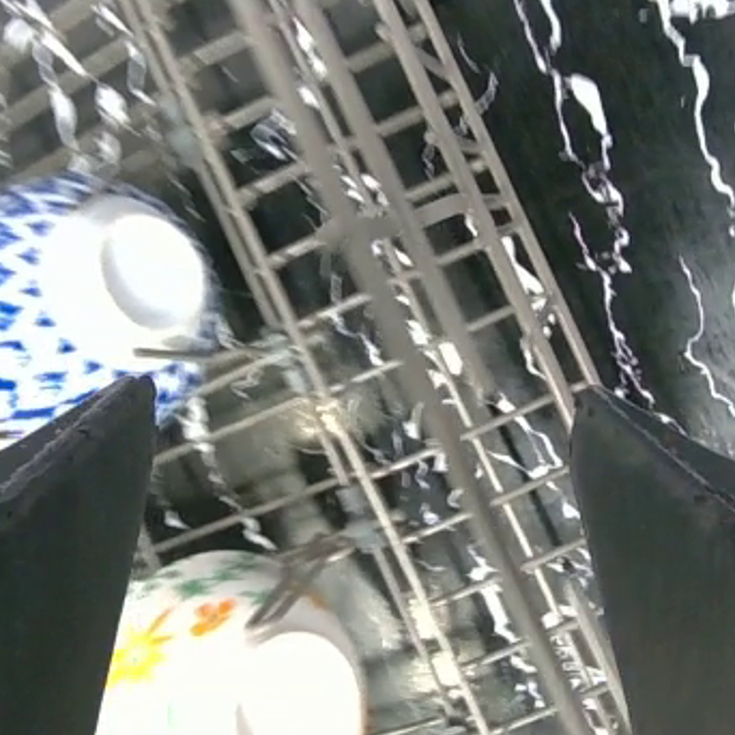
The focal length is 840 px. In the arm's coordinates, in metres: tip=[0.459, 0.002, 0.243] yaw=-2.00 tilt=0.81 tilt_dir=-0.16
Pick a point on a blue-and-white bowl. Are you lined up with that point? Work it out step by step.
Blue-and-white bowl: pixel (29, 375)
Where the gripper would land if lowered straight down: (504, 289)
Error right in the image ≈ -0.150 m
Error up in the image ≈ -0.021 m
Image right, in the arm's axes = (cos(yaw), sin(yaw)) = (cos(-2.00), sin(-2.00)) = (-0.416, -0.909)
Image up, in the arm's axes = (-sin(yaw), cos(yaw)) = (0.909, -0.416)
Move = error right × image right + error up × image up = -0.150 × (-0.416, -0.909) + (-0.021) × (0.909, -0.416) = (0.043, 0.145) m
New position = tip + move = (0.459, 0.002) + (0.043, 0.145) = (0.502, 0.147) m
Distance to move = √(0.043² + 0.145²) = 0.151 m
Lined up (within 0.02 m)? 0.151 ≥ 0.02, so no
